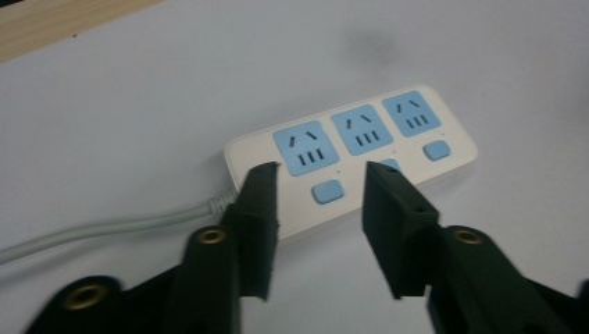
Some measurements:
From the lens, the spot at <438, 82> is about 28cm away.
Comparing how far the spot at <507, 164> and the spot at <410, 260> are from the camera, the nearer is the spot at <410, 260>.
The estimated depth of the spot at <310, 137> from the camera is 20cm.
Going straight from the spot at <453, 187> to the spot at <434, 233> covers 18cm.
The real-world distance between the spot at <438, 82> and the spot at <410, 260> is approximately 25cm.
Of the spot at <434, 233> and the spot at <453, 187>, the lower depth value goes to the spot at <434, 233>.
The spot at <411, 298> is at a depth of 19cm.
The direct distance between the spot at <507, 164> and the spot at <310, 137> works out to 17cm.
